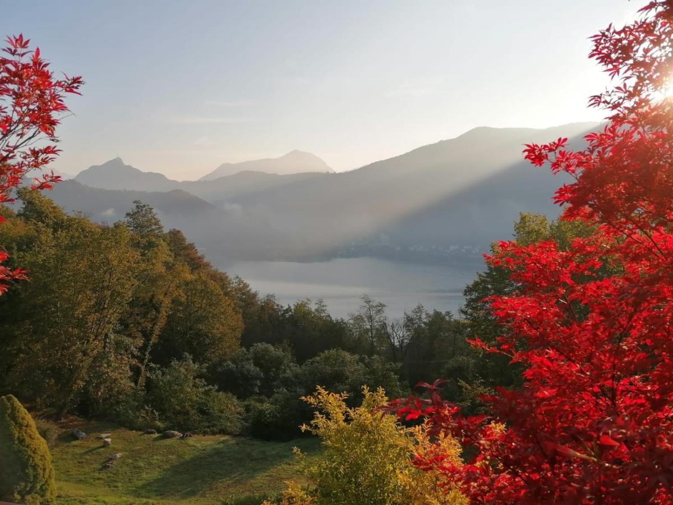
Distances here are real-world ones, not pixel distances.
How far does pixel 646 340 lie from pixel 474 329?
50.4 feet

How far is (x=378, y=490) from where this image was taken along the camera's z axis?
495cm

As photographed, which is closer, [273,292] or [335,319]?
[335,319]

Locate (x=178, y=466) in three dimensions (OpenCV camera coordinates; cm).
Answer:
(-453, 611, 1263)

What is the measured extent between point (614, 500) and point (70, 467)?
14.0 metres

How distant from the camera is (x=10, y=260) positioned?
16750mm

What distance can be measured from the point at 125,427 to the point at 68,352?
3265mm

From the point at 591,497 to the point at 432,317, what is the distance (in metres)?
29.3

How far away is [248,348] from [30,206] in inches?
554

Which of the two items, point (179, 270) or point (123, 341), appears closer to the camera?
point (123, 341)

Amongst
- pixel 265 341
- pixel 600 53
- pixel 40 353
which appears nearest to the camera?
pixel 600 53

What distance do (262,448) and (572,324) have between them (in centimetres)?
1345

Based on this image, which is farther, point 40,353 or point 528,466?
point 40,353

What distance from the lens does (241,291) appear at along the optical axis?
104 ft

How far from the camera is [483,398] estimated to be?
2.51 m

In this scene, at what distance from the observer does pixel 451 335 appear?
28.7 metres

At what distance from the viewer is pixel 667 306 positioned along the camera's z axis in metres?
2.41

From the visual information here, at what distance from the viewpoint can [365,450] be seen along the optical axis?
508 cm

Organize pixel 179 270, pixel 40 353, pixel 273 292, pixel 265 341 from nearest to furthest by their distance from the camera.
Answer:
pixel 40 353
pixel 179 270
pixel 265 341
pixel 273 292

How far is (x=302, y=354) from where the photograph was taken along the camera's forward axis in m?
27.5

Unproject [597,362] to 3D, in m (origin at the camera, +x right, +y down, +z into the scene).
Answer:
(1.54, 0.65, 2.61)

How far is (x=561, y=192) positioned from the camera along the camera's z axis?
2.96 m

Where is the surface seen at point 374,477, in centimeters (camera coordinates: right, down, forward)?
(43, 253, 498)
